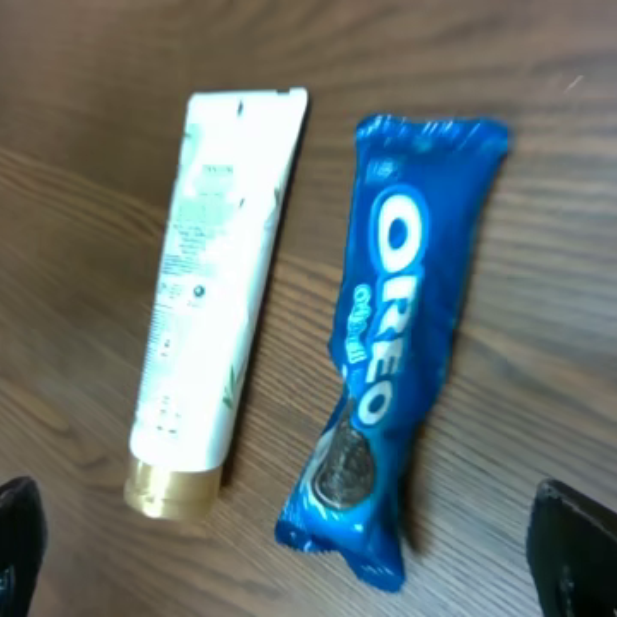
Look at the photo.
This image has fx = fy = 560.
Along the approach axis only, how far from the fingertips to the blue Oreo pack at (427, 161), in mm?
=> 141 millimetres
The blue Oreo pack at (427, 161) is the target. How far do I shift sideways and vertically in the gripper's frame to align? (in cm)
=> Right 5.4 centimetres, then up 3.4 centimetres
